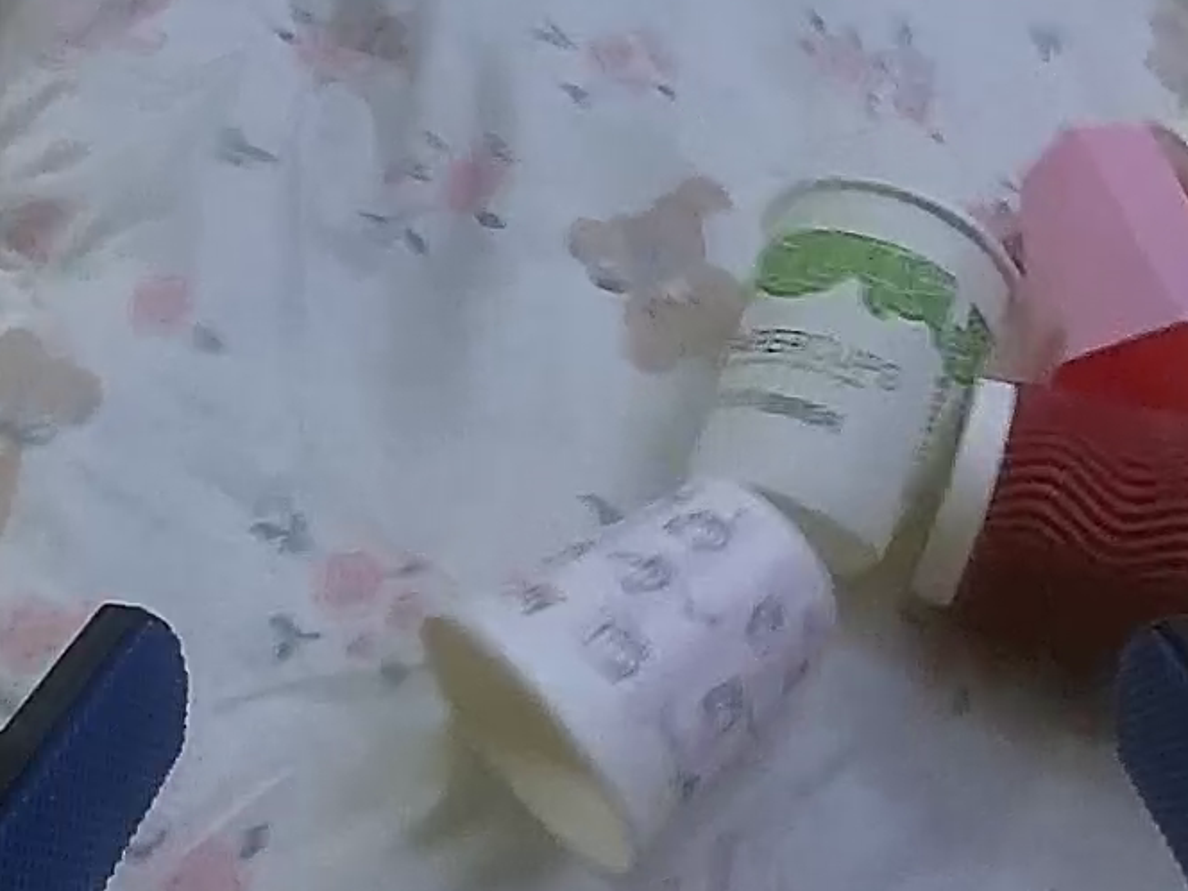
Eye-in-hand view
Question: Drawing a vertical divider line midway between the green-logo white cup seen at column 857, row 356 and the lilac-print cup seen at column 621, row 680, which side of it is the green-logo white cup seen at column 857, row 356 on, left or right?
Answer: Right.

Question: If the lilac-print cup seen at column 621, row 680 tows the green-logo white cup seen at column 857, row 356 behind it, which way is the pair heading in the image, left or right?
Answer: Left.

